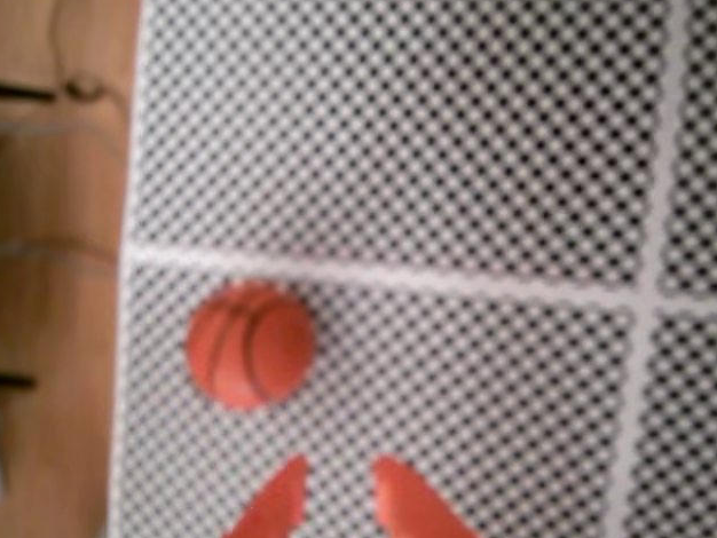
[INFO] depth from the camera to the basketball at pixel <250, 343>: 158 millimetres
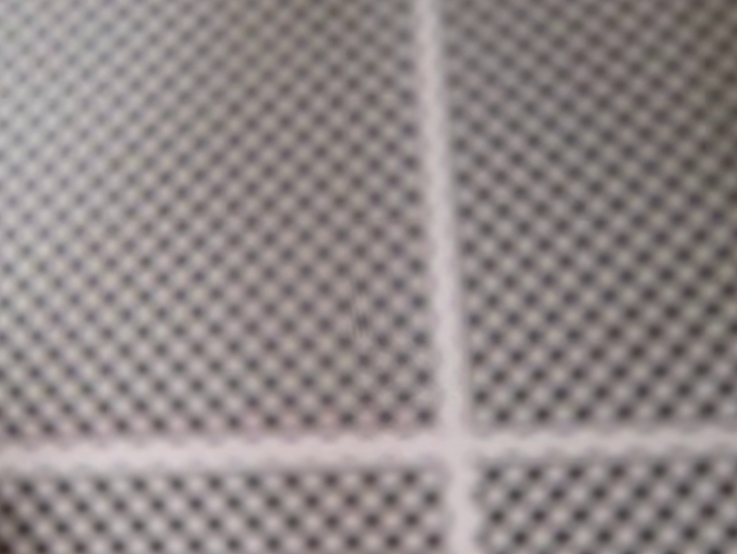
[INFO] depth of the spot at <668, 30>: 251 millimetres
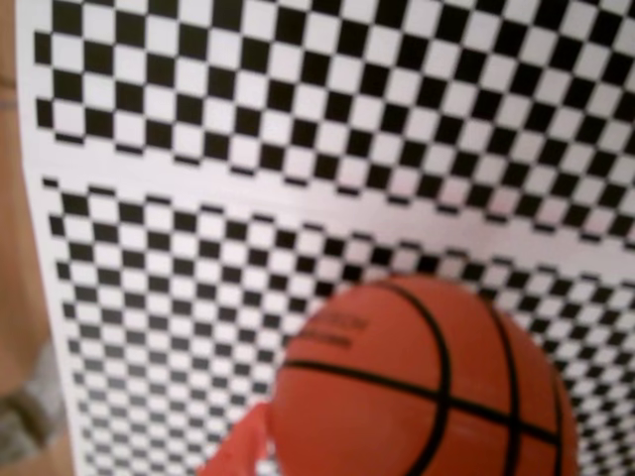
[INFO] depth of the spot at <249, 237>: 92 millimetres
